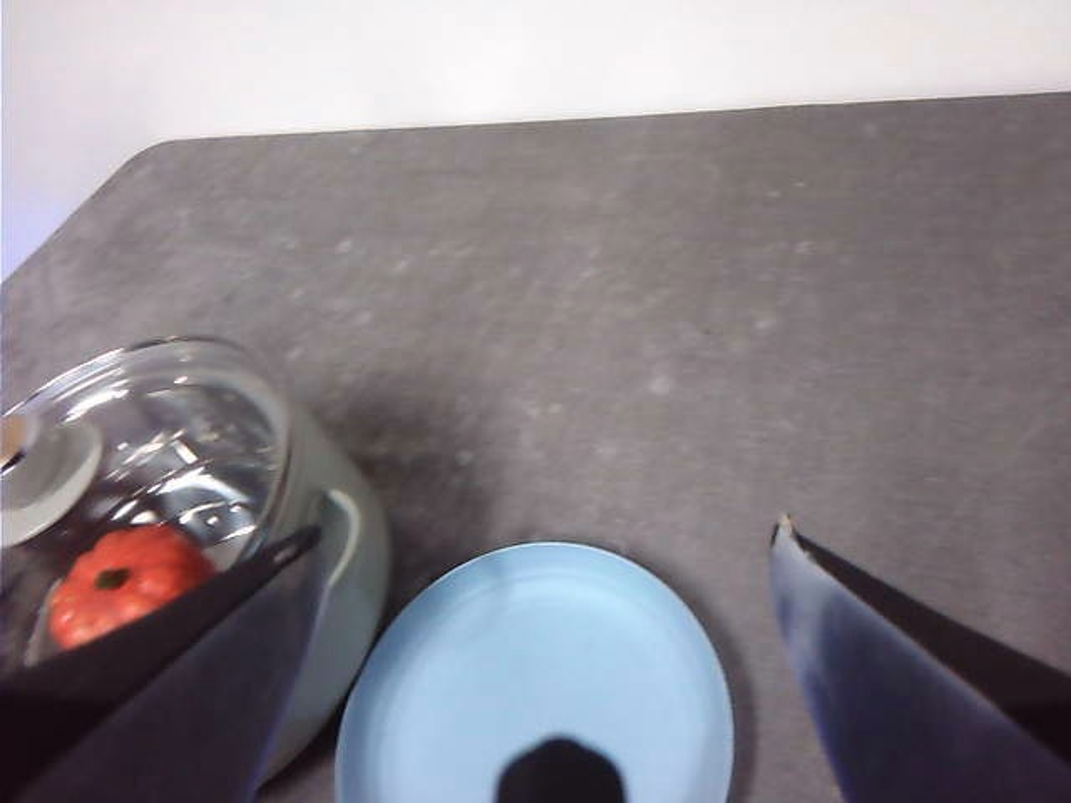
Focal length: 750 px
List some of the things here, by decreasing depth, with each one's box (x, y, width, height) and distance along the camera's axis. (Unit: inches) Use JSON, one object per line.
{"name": "cooking pot", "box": [0, 338, 390, 438], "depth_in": 18.6}
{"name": "glass pot lid", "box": [0, 338, 291, 329], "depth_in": 18.5}
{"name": "light blue plate", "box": [336, 544, 397, 259], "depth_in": 16.7}
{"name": "red pumpkin", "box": [49, 525, 165, 124], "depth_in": 15.3}

